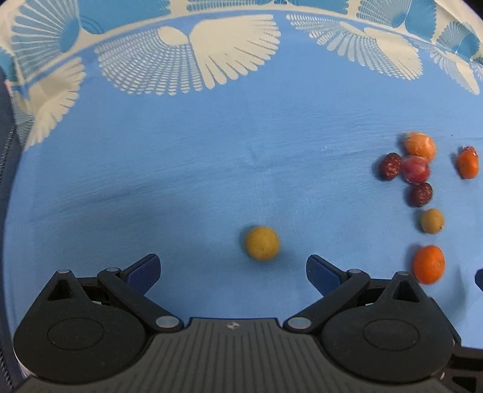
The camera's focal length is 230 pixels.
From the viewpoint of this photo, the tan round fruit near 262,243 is 15.4 cm away.
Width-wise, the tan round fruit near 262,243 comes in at 2.6 cm.
